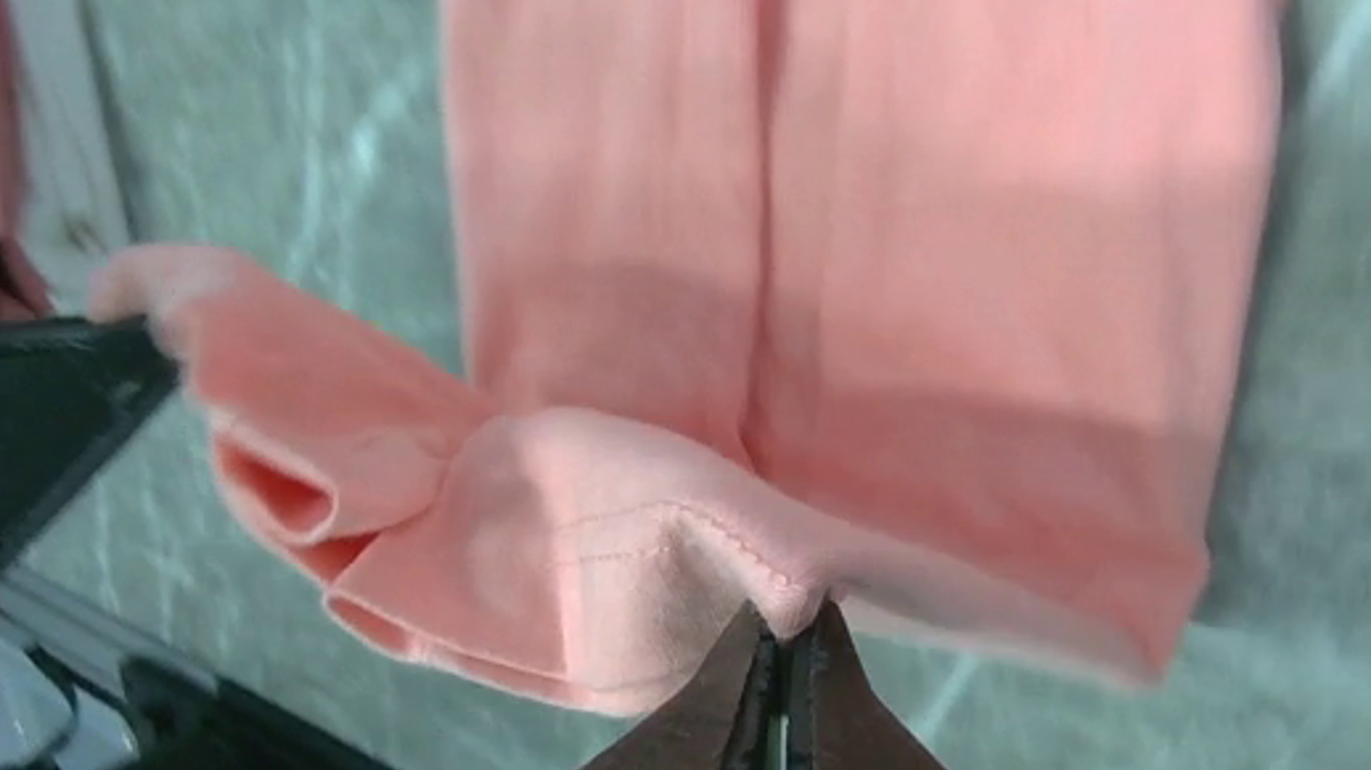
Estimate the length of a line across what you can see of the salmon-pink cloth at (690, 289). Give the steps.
Real size ~ 23.5 cm
Endpoints: (99, 289), (1247, 289)
Size in pixels = 1247 - 99 = 1148 px
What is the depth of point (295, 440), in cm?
18.3
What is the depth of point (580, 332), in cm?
29.8
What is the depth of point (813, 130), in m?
0.247
